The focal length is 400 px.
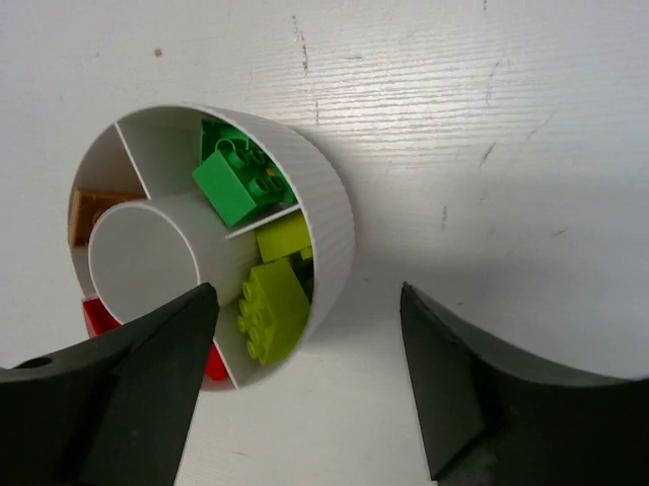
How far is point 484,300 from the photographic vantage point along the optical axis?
0.24 meters

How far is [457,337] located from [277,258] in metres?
0.12

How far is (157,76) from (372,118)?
0.16 meters

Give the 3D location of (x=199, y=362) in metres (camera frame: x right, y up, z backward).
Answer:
(-0.041, -0.038, -0.130)

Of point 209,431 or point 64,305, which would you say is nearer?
point 209,431

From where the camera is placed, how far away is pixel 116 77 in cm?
29.7

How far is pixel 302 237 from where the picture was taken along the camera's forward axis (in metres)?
0.19

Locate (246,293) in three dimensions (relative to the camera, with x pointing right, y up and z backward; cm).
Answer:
(-3.7, -2.1, -19.1)

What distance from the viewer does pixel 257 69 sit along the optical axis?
0.853 feet

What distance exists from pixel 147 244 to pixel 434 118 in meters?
0.17

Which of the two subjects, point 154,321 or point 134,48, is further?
point 134,48

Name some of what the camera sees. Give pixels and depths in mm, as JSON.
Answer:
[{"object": "round white divided bowl", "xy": [335, 233], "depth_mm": 199}]

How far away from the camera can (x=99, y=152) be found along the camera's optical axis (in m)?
0.20

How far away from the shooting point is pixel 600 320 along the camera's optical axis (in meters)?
0.23

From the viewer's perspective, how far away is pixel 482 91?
0.722ft

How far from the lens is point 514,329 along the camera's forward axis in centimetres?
24.3

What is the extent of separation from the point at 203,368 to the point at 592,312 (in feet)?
0.71

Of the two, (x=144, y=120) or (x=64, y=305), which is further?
(x=64, y=305)
